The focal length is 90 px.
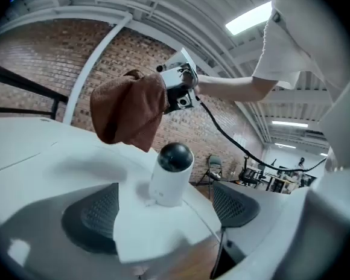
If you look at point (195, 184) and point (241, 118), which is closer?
point (195, 184)

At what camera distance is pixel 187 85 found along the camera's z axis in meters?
0.192

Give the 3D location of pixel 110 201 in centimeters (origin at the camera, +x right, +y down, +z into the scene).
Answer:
(-5.3, 5.3, 5.8)

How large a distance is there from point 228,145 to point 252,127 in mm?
1928

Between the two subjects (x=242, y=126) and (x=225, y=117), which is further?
(x=242, y=126)

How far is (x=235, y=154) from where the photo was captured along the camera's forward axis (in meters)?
2.644

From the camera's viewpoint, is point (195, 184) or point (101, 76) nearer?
point (101, 76)

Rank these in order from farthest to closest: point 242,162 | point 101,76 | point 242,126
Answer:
1. point 242,162
2. point 242,126
3. point 101,76

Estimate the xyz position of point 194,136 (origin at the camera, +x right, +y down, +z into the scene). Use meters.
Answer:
(0.349, -0.061, 1.661)

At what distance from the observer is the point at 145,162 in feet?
1.112

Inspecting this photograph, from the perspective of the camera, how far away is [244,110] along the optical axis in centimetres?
257.7

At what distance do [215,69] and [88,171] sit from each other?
8.071 ft

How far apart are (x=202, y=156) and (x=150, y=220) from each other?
1.857m

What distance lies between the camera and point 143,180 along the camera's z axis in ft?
0.699

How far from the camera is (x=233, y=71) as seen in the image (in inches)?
57.67

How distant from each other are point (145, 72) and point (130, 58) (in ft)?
1.005

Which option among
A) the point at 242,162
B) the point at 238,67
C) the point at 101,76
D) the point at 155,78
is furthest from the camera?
the point at 242,162

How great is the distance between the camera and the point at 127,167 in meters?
0.245

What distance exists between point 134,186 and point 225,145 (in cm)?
251.8

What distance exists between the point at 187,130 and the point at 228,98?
1.312 m

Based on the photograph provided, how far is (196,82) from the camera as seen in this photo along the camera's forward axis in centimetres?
19.3

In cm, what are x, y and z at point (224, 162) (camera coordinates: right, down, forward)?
(138.8, 62.6, 235.3)

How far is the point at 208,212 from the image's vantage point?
180mm
